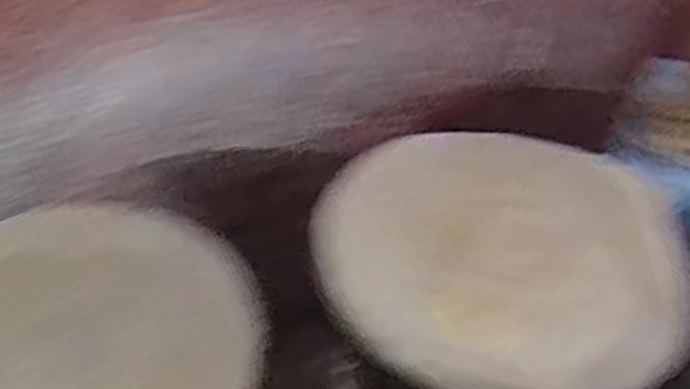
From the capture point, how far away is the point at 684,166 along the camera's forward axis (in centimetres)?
107.3

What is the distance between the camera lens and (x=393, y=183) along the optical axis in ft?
2.972

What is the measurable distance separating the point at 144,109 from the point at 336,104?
0.331 meters

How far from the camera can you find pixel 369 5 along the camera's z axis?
1.246 metres

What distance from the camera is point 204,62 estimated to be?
3.804 feet

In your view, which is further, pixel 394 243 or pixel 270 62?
pixel 270 62

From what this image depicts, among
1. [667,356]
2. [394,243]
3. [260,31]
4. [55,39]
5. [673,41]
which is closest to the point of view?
[667,356]

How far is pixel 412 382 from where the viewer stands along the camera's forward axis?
2.446ft

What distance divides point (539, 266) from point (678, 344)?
0.514 feet

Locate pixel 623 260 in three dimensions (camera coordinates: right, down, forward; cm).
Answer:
(30.2, 7.2, 85.0)

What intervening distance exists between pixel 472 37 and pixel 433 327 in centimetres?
68.8

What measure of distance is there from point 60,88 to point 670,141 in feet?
2.769

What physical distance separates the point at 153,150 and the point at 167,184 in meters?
0.065

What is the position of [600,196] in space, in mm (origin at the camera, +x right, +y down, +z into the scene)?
(297, 2, 913)

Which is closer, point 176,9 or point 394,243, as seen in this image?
point 394,243

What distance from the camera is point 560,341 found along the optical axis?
0.774 meters

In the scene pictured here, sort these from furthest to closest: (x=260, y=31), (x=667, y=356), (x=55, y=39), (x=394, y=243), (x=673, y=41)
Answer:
(x=673, y=41) > (x=260, y=31) > (x=55, y=39) > (x=394, y=243) > (x=667, y=356)

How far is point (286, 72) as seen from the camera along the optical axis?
123.7cm

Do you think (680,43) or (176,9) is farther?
(680,43)

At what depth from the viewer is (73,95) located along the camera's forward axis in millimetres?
1085

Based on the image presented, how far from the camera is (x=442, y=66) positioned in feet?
4.408

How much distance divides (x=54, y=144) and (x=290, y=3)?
0.411m

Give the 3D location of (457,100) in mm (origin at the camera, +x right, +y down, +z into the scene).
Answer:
(197, -166, 1377)
